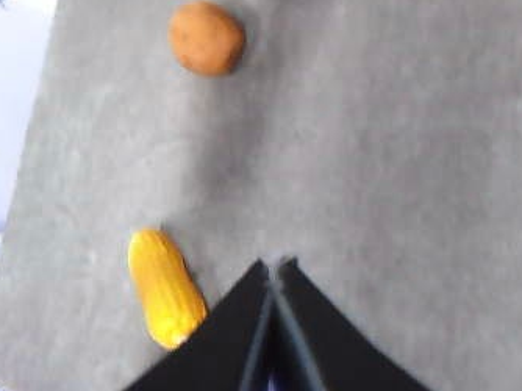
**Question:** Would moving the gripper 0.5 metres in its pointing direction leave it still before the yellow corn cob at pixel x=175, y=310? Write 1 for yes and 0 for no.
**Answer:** 0

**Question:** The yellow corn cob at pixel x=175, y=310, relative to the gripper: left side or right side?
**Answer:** left

